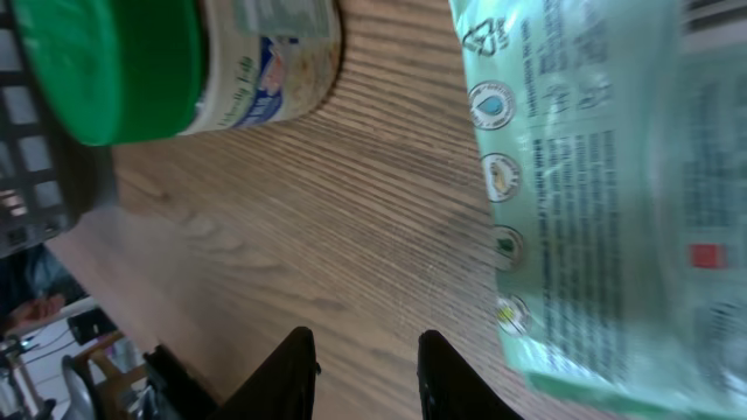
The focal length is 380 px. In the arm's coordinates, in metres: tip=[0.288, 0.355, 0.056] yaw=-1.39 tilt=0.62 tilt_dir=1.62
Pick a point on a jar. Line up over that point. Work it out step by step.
Jar: pixel (159, 69)
Going straight down, the gripper lands at: (470, 252)
Gap right in the picture: about -0.064 m
Gap up in the picture: about 0.067 m
Picture right, in the arm's axes = (cos(yaw), sin(yaw)) = (cos(-1.39), sin(-1.39)) = (0.180, -0.984)
Picture up, in the arm's axes = (-sin(yaw), cos(yaw)) = (0.984, 0.180)
Move = gap right * picture right + gap up * picture up = -0.064 * (0.180, -0.984) + 0.067 * (0.984, 0.180) = (0.054, 0.075) m
Goal = tip + move = (0.288, 0.355) + (0.054, 0.075) = (0.342, 0.430) m
Length of the move = sqrt(0.054^2 + 0.075^2) = 0.092 m
Lined up before moving (within 0.02 m)? 0.092 >= 0.02, so no
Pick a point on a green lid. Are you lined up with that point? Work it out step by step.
Green lid: pixel (112, 48)
Going straight down, the gripper lands at: (470, 252)
Gap right in the picture: about -0.066 m
Gap up in the picture: about 0.071 m
Picture right, in the arm's axes = (cos(yaw), sin(yaw)) = (cos(-1.39), sin(-1.39)) = (0.180, -0.984)
Picture up, in the arm's axes = (-sin(yaw), cos(yaw)) = (0.984, 0.180)
Move = gap right * picture right + gap up * picture up = -0.066 * (0.180, -0.984) + 0.071 * (0.984, 0.180) = (0.058, 0.078) m
Goal = tip + move = (0.288, 0.355) + (0.058, 0.078) = (0.346, 0.433) m
Length of the move = sqrt(0.058^2 + 0.078^2) = 0.097 m
Lined up (within 0.02 m)? 0.097 >= 0.02, so no
